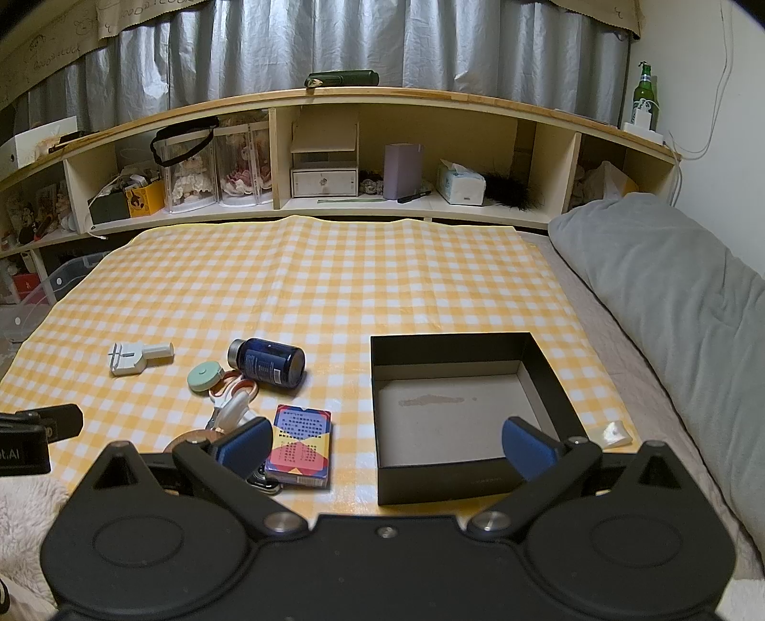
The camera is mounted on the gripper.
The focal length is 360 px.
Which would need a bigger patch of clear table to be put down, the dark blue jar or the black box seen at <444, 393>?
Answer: the black box
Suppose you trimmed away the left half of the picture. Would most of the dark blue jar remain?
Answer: no
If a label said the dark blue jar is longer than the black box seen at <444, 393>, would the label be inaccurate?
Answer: yes
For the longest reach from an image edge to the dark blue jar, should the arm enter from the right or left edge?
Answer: right
